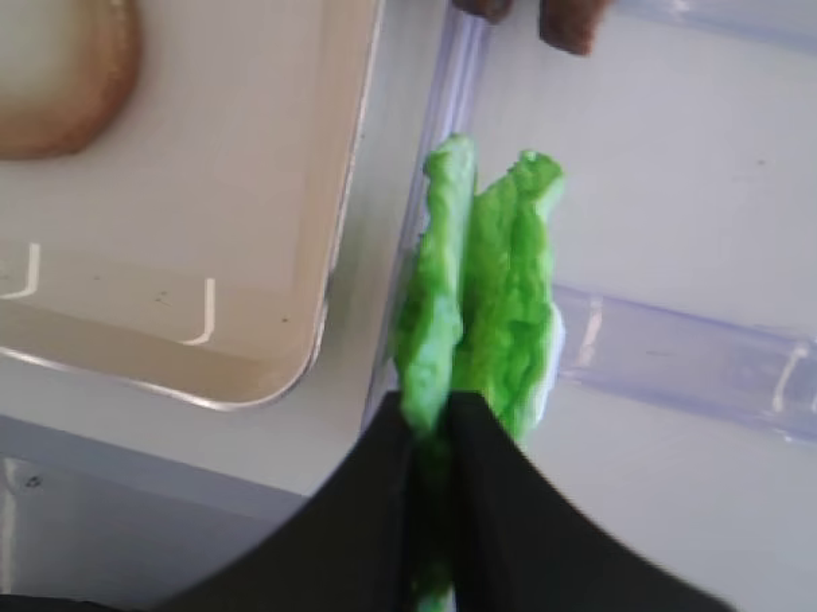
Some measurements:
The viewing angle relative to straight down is 13°.
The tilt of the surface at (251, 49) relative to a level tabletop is 2°.
